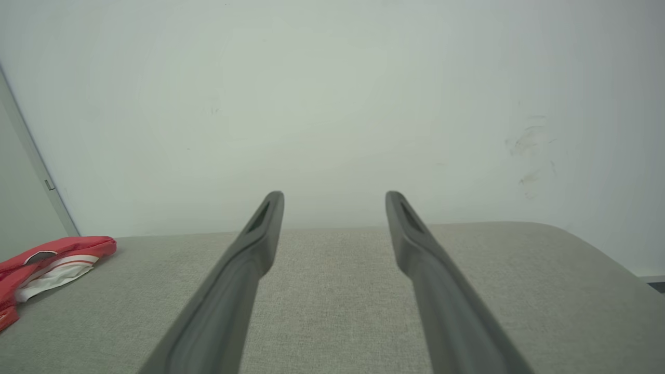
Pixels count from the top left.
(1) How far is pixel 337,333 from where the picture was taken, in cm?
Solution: 26.9 centimetres
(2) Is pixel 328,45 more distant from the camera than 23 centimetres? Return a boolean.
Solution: true
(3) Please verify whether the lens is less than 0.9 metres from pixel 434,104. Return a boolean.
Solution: true
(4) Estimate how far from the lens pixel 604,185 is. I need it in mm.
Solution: 577 millimetres
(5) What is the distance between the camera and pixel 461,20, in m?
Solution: 0.510 metres
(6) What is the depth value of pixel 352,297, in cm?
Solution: 31.5 centimetres
